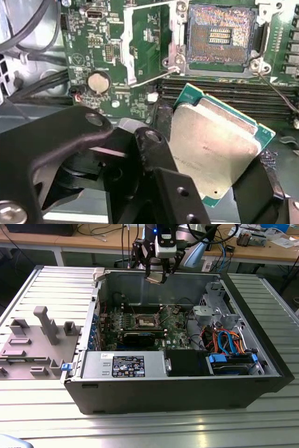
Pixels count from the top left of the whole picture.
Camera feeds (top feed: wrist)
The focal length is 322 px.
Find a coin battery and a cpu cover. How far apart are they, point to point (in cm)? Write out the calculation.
Coin battery: at (98, 81), depth ≈ 31.1 cm
Cpu cover: at (147, 44), depth ≈ 29.4 cm
Offset across the image ≈ 5.9 cm
Depth offset = 31.1 − 29.4 = 1.7 cm
Straight-line distance = √(offset across the image² + depth offset²) = √(5.9² + 1.7²) = 6.1 cm
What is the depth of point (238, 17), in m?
0.276
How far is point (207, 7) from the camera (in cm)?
27.1
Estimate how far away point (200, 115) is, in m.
0.136
